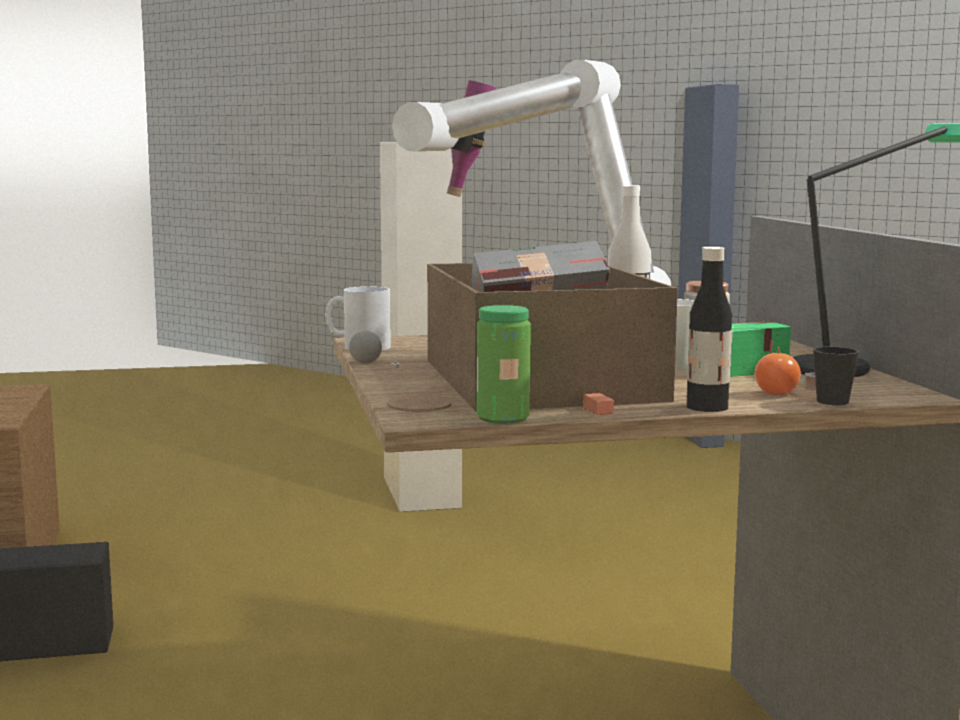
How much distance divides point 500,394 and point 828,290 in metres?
0.83

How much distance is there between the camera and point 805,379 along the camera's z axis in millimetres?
1846

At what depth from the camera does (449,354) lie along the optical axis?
1856 millimetres

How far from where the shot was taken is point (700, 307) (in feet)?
5.45

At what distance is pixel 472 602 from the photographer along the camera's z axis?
3.03 metres

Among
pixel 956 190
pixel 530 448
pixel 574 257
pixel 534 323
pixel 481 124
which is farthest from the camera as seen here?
pixel 530 448

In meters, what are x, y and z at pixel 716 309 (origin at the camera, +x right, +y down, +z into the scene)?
(0.332, -0.071, 1.652)

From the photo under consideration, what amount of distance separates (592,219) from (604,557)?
1.95 meters

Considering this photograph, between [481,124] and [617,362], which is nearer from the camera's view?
[617,362]

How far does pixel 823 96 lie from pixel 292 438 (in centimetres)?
239.6

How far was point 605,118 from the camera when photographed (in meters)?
2.22

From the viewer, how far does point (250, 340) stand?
632.2cm

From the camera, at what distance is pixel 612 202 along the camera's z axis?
7.314 feet

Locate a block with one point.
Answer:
(598, 404)

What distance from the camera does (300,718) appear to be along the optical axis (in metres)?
2.42

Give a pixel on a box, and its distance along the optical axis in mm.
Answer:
[541, 268], 1791 mm

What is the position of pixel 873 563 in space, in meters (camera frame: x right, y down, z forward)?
(0.674, 0.349, 2.017)

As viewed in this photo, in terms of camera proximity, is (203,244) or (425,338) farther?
(203,244)

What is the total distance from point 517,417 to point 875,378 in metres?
0.67
